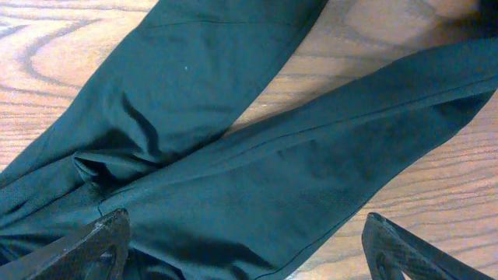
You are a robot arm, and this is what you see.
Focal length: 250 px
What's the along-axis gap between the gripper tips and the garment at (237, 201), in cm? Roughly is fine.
13 cm along the approach axis.
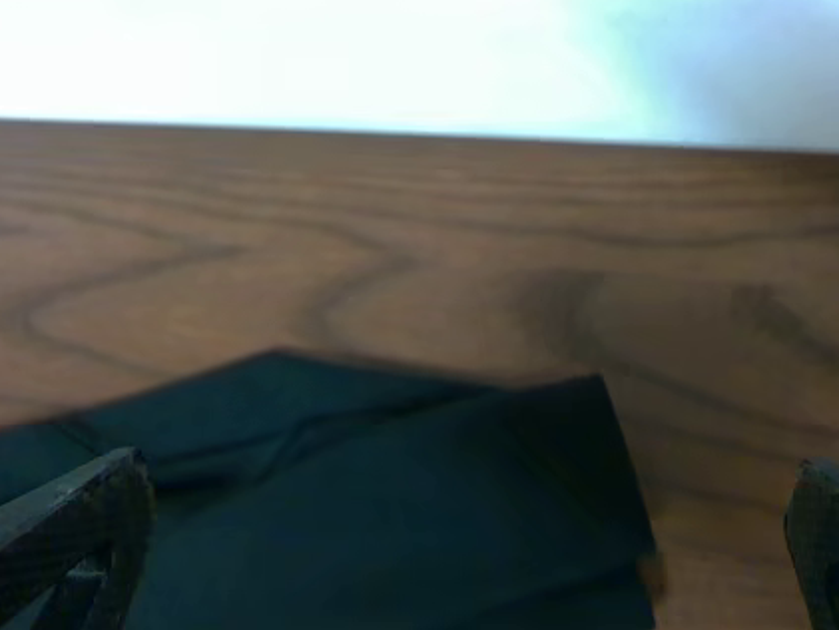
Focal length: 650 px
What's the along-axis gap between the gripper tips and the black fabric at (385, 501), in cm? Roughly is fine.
9 cm along the approach axis.
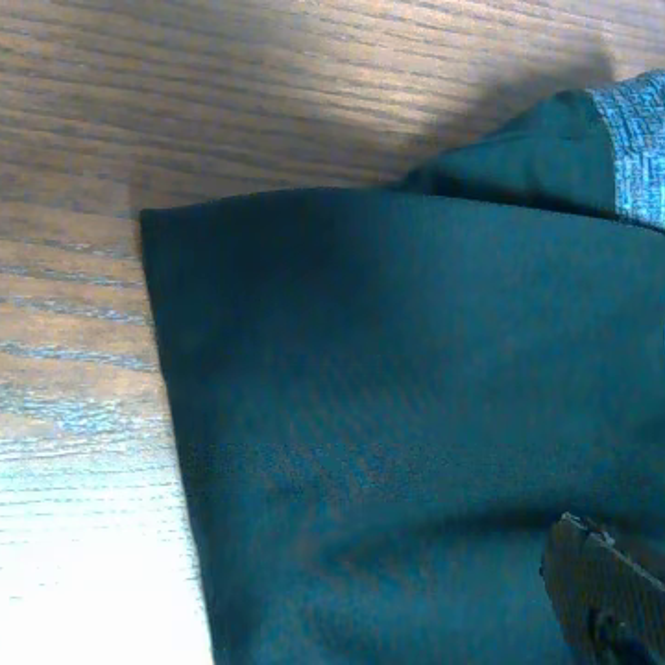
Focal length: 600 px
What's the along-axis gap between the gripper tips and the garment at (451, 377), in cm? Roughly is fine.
12 cm along the approach axis.
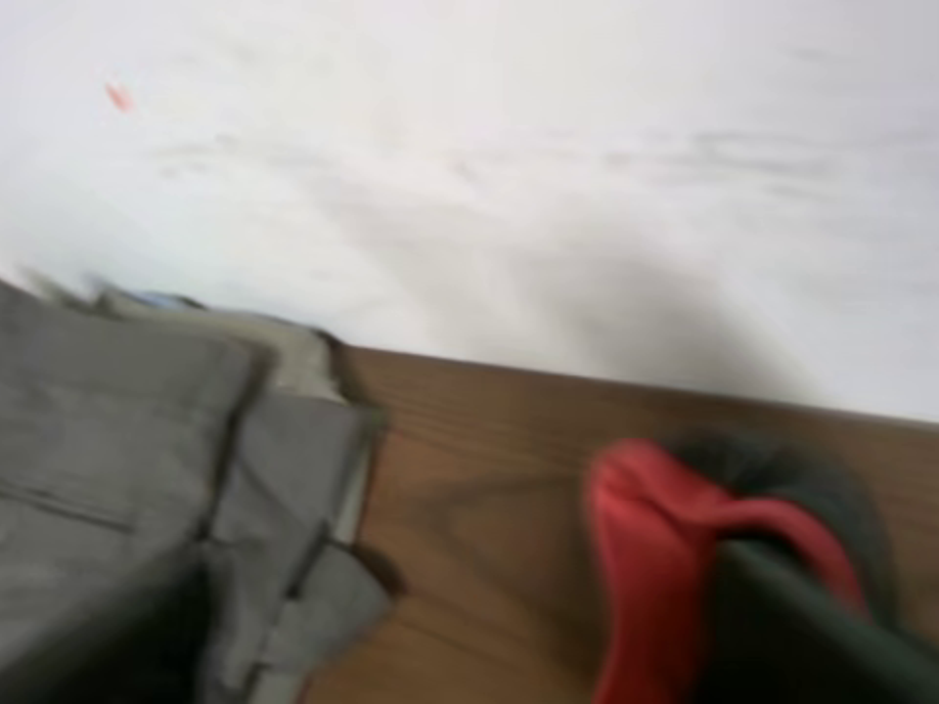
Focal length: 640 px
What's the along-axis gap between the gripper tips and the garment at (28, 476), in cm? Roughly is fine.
18 cm along the approach axis.
